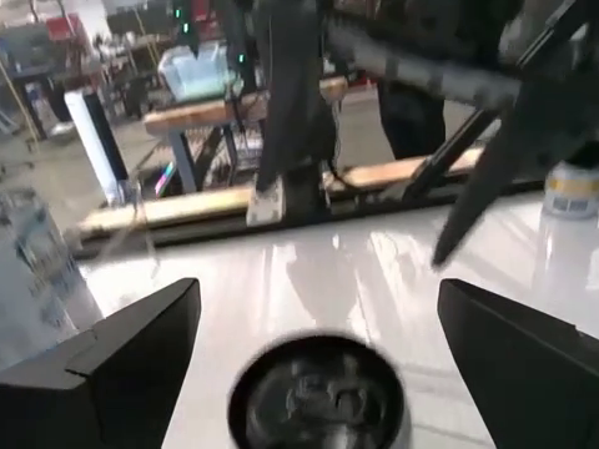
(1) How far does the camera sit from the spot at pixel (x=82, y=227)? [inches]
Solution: 25.0 in
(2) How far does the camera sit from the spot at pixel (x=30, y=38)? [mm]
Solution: 3749 mm
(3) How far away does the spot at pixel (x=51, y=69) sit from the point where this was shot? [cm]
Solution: 387.2 cm
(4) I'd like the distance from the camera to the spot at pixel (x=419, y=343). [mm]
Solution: 343 mm
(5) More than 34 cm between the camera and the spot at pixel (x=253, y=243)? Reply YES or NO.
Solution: YES
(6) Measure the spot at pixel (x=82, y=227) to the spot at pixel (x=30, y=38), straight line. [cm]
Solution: 421.2 cm
